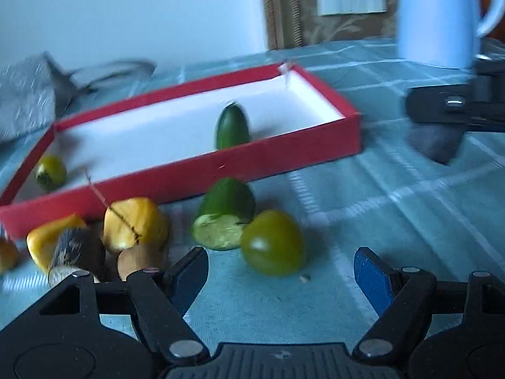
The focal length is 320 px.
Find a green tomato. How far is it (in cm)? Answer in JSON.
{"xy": [272, 243], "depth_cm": 15.7}
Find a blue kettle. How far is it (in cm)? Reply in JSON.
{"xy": [440, 27], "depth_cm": 44.3}
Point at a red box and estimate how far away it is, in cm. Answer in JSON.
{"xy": [149, 146], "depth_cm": 30.7}
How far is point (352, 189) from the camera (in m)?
0.226
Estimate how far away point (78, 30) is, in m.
0.600
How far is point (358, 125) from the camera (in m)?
0.246
